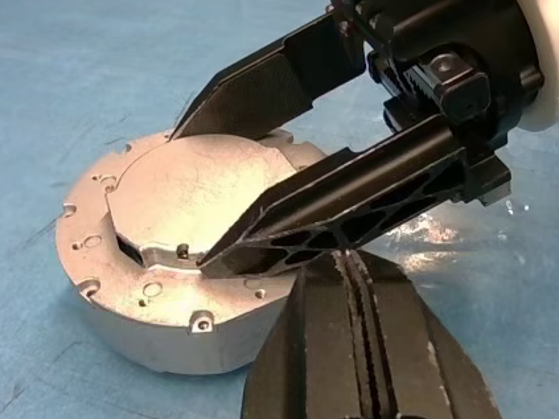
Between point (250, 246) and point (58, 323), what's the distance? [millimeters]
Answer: 87 millimeters
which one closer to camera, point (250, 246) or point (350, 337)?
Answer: point (350, 337)
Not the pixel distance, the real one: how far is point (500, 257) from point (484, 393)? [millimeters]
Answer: 144 millimeters
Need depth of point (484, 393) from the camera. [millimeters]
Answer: 66 millimeters
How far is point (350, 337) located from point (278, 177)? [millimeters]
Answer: 98 millimeters
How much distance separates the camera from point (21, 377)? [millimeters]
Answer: 166 millimeters
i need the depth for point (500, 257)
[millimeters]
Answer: 198 millimeters
